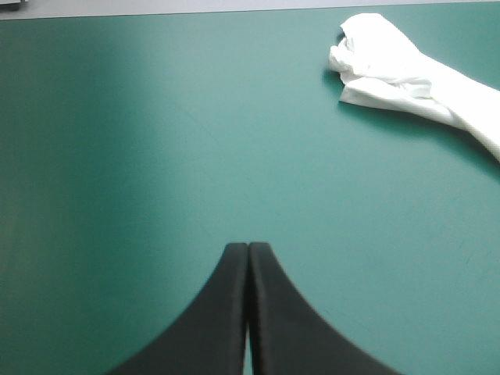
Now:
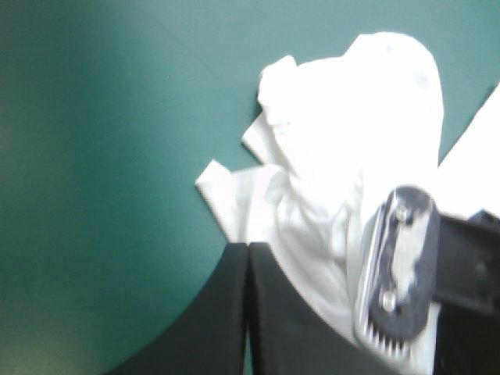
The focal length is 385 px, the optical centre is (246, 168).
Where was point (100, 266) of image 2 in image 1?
[121, 263]
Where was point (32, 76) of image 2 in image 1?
[90, 136]
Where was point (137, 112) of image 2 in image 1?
[161, 162]
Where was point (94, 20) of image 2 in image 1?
[138, 103]
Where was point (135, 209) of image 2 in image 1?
[152, 226]
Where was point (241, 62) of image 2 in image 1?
[239, 134]
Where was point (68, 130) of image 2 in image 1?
[110, 170]
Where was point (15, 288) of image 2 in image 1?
[56, 275]
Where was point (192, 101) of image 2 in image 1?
[201, 157]
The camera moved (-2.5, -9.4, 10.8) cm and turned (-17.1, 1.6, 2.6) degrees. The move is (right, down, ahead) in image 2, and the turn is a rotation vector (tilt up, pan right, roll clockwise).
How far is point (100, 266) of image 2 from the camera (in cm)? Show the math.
Same point in image 1: (121, 263)
Lens distortion: small
Without the rotation = (121, 263) rotated by (17.1, -1.6, -2.6) degrees = (115, 152)
Shift in y = 152 − 266 = -114 px
Pixels from centre = 152 − 168 = -16 px
Depth = (focal length × move down − pixels from centre × move ahead) / shift = (385 × (-9.4) − (-16) × 10.8) / (-114) = (-3619 − (-172.8)) / (-114) = -3446.2 / (-114) = 30.2 cm
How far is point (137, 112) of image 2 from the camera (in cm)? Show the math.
Same point in image 1: (161, 162)
Lens distortion: small
Without the rotation = (161, 162) rotated by (17.1, -1.6, -2.6) degrees = (142, 47)
Shift in y = 47 − 112 = -65 px
Pixels from centre = 47 − 168 = -121 px
Depth = (focal length × move down − pixels from centre × move ahead) / shift = (385 × (-9.4) − (-121) × 10.8) / (-65) = (-3619 − (-1306.8)) / (-65) = -2312.2 / (-65) = 35.6 cm
